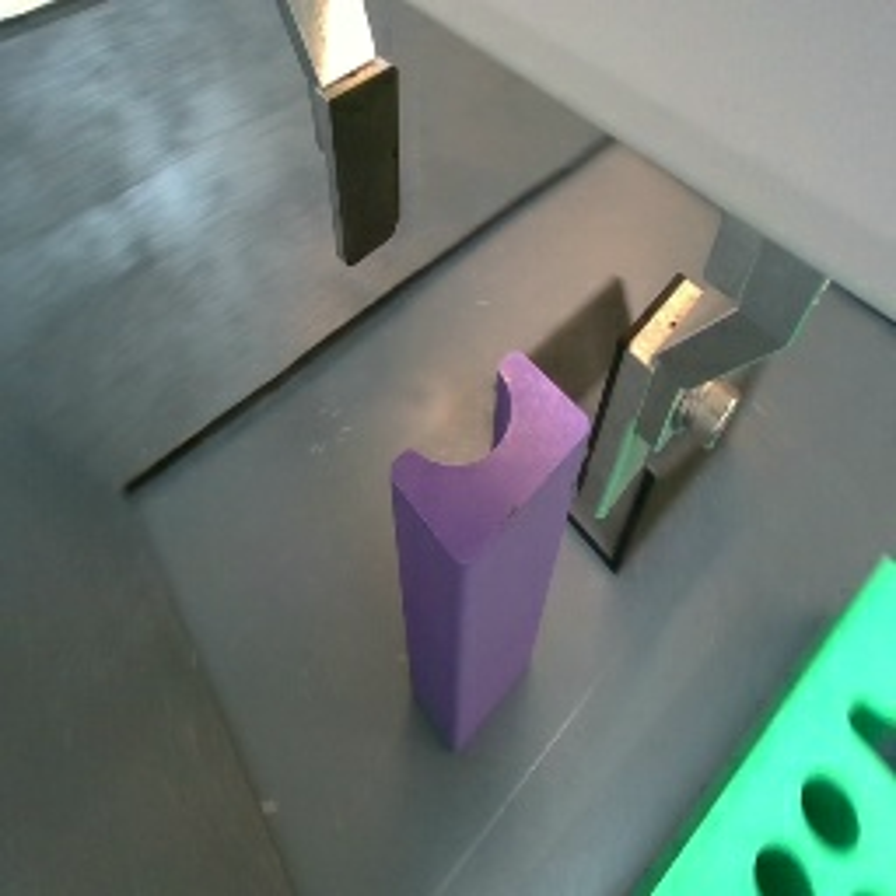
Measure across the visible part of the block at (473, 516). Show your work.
Physical span ≈ 14.6 cm
Edges: (424, 707), (516, 355)
Span in the image = √((516 - 424)² + (707 - 355)²) = 364 px
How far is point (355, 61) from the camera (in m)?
0.137
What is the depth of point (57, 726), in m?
0.220
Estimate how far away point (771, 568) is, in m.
0.320
